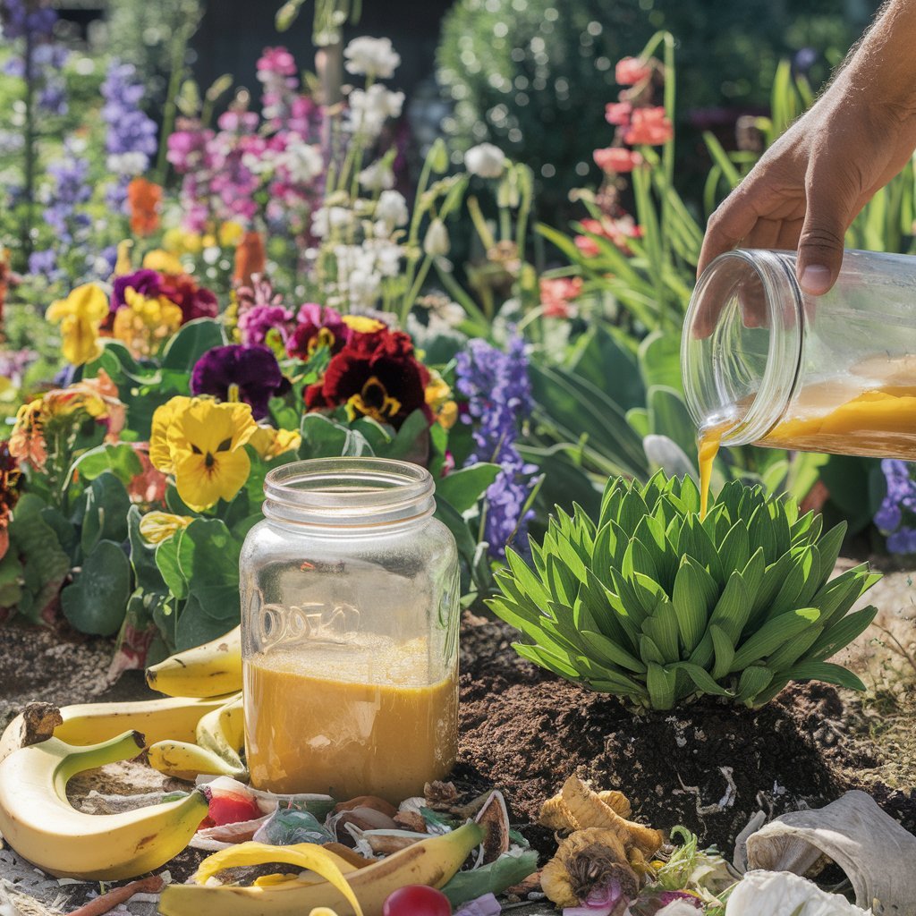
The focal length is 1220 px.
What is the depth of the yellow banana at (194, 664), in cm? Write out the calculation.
Opposite edges: (146, 682), (240, 639)
Physical size ≈ 17.8 cm
Size in pixels = √((240 - 146)² + (682 - 639)²) = 103 px
Depth = focal length · physical size / size in pixels = 1220 · 17.8 / 103 = 210.8 cm
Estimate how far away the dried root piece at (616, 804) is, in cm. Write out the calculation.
Opposite edges: (600, 791), (629, 816)
Physical size ≈ 5.5 cm
Size in pixels = √((629 - 600)² + (816 - 791)²) = 38 px
Depth = focal length · physical size / size in pixels = 1220 · 5.5 / 38 = 176.6 cm
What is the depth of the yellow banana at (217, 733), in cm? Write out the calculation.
Opposite edges: (238, 696), (238, 769)
Physical size ≈ 12.2 cm
Size in pixels = 769 - 696 = 73 px
Depth = focal length · physical size / size in pixels = 1220 · 12.2 / 73 = 203.9 cm
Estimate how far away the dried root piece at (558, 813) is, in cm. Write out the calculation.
Opposite edges: (547, 799), (566, 832)
Physical size ≈ 5.5 cm
Size in pixels = √((566 - 547)² + (832 - 799)²) = 38 px
Depth = focal length · physical size / size in pixels = 1220 · 5.5 / 38 = 176.6 cm
